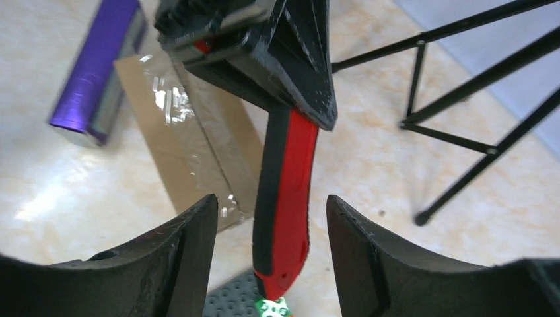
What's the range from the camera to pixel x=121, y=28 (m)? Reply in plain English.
Pixel x=121, y=28 has a depth from the camera of 0.338 m.
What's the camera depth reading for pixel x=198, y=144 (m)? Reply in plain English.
Looking through the camera, pixel x=198, y=144 is about 0.250 m away.
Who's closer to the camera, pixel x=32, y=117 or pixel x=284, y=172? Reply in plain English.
In the depth comparison of pixel x=32, y=117 and pixel x=284, y=172, the closer one is pixel x=284, y=172.
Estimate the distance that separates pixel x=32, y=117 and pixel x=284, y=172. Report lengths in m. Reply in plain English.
The estimated distance from pixel x=284, y=172 to pixel x=32, y=117 is 0.352 m.
